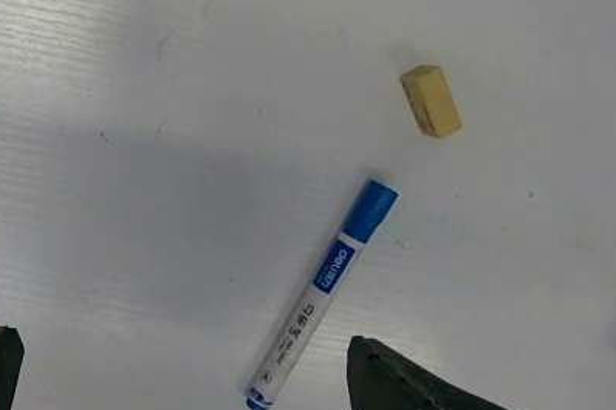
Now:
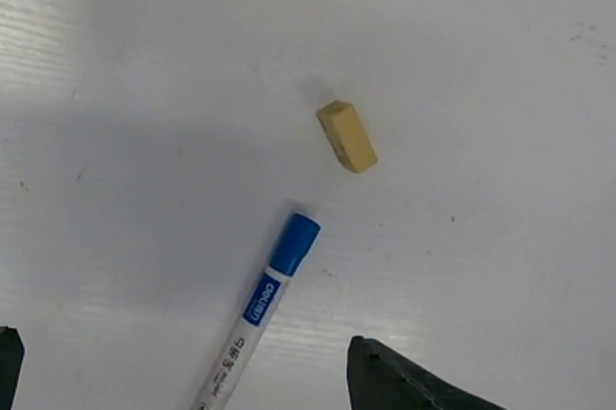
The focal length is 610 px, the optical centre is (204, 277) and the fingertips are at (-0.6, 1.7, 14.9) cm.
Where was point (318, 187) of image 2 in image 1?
[396, 154]
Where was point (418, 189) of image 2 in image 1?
[498, 161]
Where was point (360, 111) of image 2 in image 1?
[446, 75]
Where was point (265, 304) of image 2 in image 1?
[337, 270]
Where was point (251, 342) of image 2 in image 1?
[320, 310]
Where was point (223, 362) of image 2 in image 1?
[290, 329]
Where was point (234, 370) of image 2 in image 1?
[300, 338]
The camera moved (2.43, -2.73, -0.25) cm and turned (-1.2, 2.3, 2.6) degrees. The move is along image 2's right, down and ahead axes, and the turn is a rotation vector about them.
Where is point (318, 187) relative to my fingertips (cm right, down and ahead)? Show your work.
In image 1: (396, 154)
Lens distortion: small
Without the rotation = (396, 154) rotated by (1.2, -2.3, -2.6) degrees = (364, 134)
Shift in y = 134 - 187 = -53 px
Pixels from centre = 134 - 277 = -143 px
Depth = (focal length * move down - pixels from centre * move ahead) / shift = (610 * (-2.73) - (-143) * (-0.25)) / (-53) = (-1665.3 - 35.75) / (-53) = -1701.05 / (-53) = 32.1 cm
Right of the camera = (x - centre x) * depth / focal length = (318 - 204) * 32.1 / 610 = 6.0 cm
Down from the camera = (y - centre y) * depth / focal length = (187 - 277) * 32.1 / 610 = -4.7 cm
Offset = (right, down, depth) - fingertips = (6.0, -4.7, 32.1) - (-0.6, 1.7, 14.9) = (6.6, -6.4, 17.2) cm
Between the fingers? no
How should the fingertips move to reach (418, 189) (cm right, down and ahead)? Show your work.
In image 1: (498, 161)
Lens distortion: small
Without the rotation = (498, 161) rotated by (1.2, -2.3, -2.6) degrees = (464, 137)
Shift in y = 137 - 189 = -52 px
Pixels from centre = 137 - 277 = -140 px
Depth = (focal length * move down - pixels from centre * move ahead) / shift = (610 * (-2.73) - (-140) * (-0.25)) / (-52) = (-1665.3 - 35) / (-52) = -1700.3 / (-52) = 32.7 cm
Right of the camera = (x - centre x) * depth / focal length = (418 - 204) * 32.7 / 610 = 11.5 cm
Down from the camera = (y - centre y) * depth / focal length = (189 - 277) * 32.7 / 610 = -4.7 cm
Offset = (right, down, depth) - fingertips = (11.5, -4.7, 32.7) - (-0.6, 1.7, 14.9) = (12.1, -6.4, 17.8) cm
Between the fingers? no
